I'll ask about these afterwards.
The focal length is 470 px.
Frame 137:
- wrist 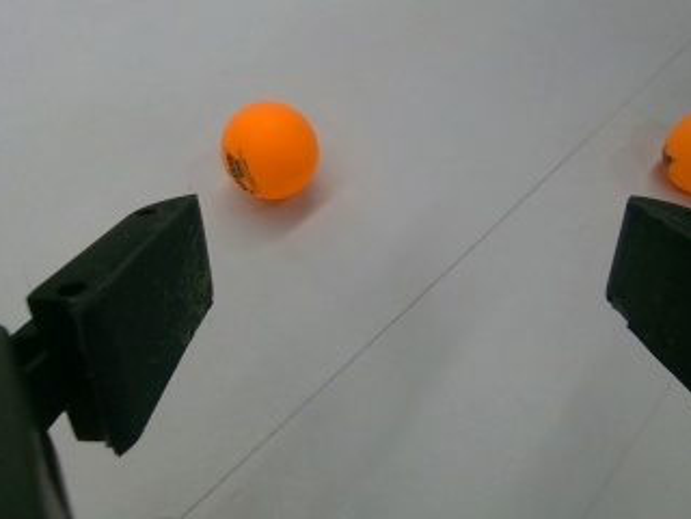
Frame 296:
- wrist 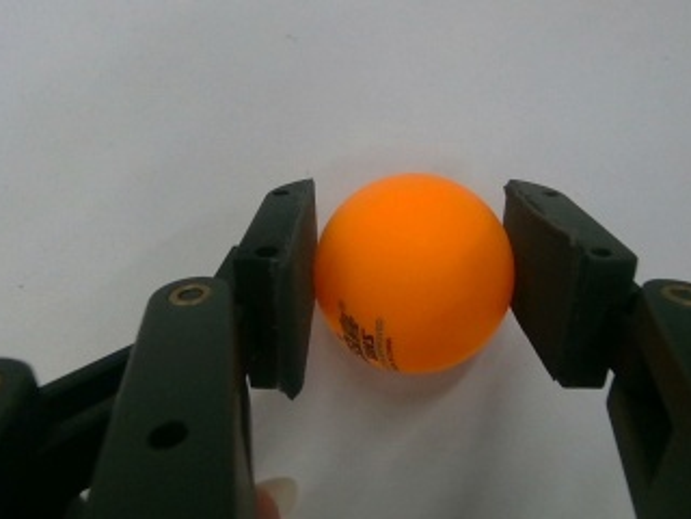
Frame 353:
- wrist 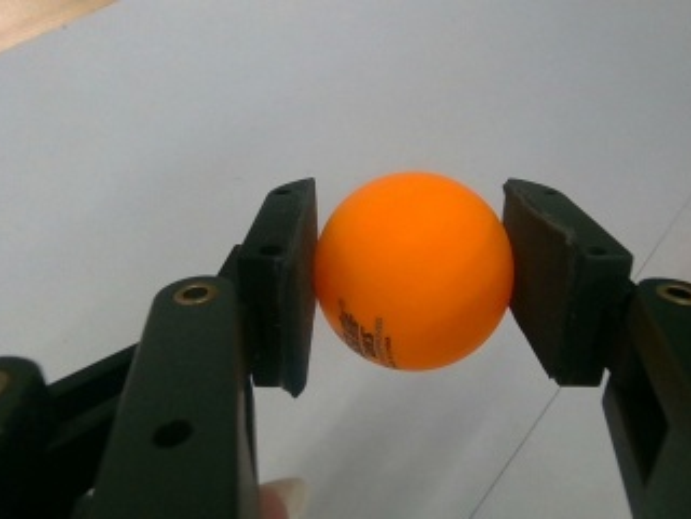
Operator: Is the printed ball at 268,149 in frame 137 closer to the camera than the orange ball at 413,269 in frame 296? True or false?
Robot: False
